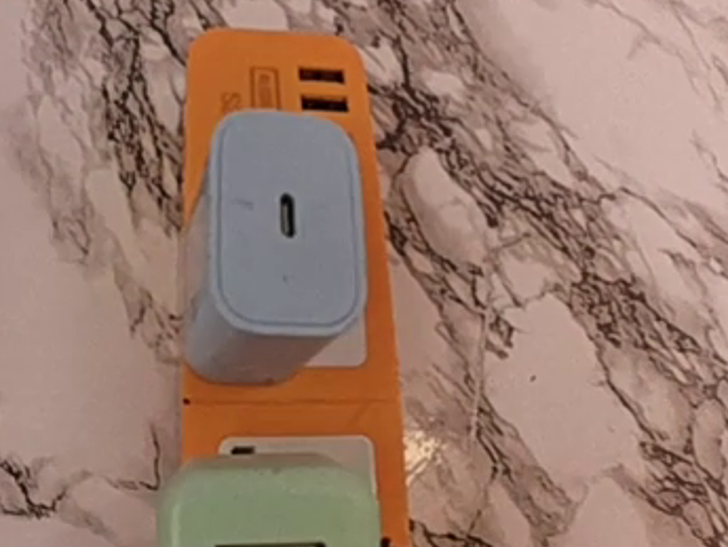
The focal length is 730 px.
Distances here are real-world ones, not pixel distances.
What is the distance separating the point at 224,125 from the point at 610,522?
0.518 ft

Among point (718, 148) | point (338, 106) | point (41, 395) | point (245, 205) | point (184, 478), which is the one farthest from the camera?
point (718, 148)

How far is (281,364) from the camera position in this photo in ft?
0.446

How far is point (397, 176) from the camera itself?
0.224 m

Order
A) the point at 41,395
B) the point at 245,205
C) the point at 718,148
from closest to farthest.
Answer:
the point at 245,205, the point at 41,395, the point at 718,148

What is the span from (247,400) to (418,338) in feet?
0.216

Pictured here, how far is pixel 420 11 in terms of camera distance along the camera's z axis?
0.838ft

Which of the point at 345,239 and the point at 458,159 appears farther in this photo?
the point at 458,159

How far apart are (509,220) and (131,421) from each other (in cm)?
12.9

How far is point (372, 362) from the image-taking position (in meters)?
0.165

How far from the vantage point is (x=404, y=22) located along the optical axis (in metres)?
0.251

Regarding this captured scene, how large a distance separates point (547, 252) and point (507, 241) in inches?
0.57

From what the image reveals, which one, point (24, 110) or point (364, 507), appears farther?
point (24, 110)

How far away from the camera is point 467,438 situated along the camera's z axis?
0.198 m

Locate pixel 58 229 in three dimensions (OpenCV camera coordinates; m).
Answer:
(-0.084, -0.012, 0.187)

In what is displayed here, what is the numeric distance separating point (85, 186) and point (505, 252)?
0.417ft

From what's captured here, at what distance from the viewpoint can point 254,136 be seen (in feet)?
0.423

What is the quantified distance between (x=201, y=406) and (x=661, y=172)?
0.633 ft

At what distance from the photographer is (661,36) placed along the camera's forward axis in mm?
292

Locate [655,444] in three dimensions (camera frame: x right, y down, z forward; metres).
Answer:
(0.092, 0.053, 0.214)

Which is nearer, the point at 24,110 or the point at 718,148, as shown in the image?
the point at 24,110

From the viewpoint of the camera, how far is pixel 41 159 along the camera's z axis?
0.193 m

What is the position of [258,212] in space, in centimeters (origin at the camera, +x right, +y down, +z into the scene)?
(-1.8, -1.0, 12.4)
